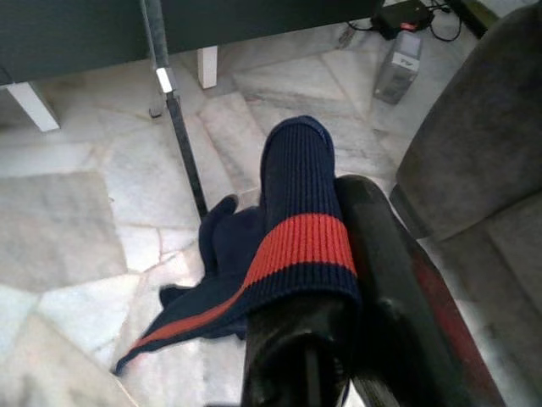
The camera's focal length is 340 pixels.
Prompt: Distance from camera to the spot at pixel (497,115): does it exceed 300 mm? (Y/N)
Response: Y

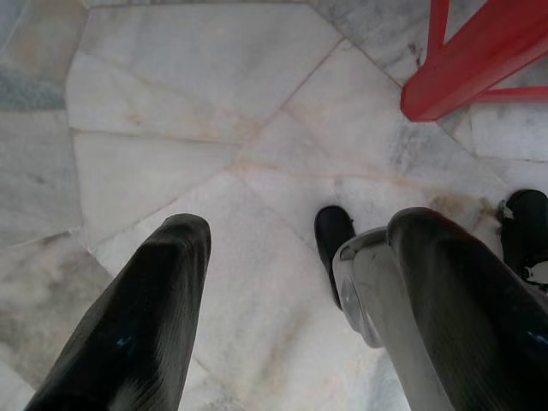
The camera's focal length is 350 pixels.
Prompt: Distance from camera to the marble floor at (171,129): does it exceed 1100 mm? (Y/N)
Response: N

